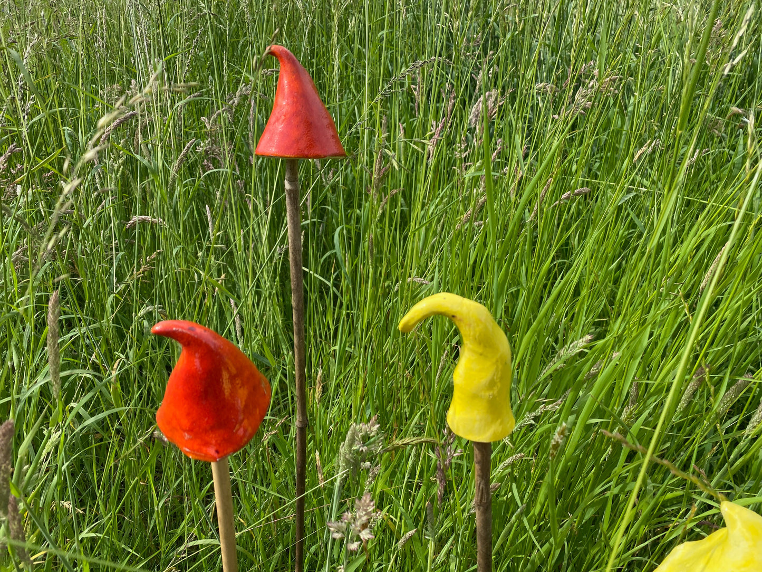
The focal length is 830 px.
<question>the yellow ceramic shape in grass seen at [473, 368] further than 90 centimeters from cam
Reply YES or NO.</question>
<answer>NO</answer>
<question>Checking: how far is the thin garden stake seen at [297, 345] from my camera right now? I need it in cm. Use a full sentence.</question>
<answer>The depth of the thin garden stake seen at [297, 345] is 78.9 centimeters.</answer>
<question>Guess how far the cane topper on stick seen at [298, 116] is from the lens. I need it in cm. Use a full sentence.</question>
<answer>The estimated depth of the cane topper on stick seen at [298, 116] from the camera is 69.8 centimeters.</answer>
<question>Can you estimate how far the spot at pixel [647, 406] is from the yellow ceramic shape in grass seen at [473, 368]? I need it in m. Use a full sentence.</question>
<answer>The spot at pixel [647, 406] lies at a distance from the yellow ceramic shape in grass seen at [473, 368] of about 0.540 meters.</answer>
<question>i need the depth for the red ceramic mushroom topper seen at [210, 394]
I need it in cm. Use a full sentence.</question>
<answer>The camera is separated from the red ceramic mushroom topper seen at [210, 394] by 59.6 centimeters.</answer>
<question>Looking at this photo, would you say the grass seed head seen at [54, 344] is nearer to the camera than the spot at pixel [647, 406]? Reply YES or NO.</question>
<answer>YES</answer>
